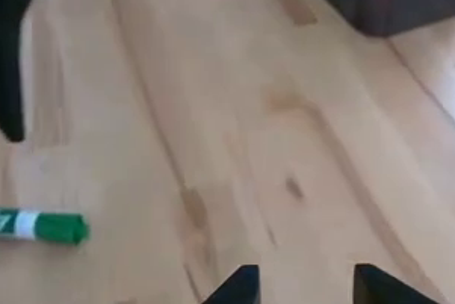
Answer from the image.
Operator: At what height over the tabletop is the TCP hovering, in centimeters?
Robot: 16.1
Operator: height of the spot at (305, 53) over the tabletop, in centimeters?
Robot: 0.0
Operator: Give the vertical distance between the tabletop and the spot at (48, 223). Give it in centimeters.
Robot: 1.5
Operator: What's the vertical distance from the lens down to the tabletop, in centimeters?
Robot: 26.0
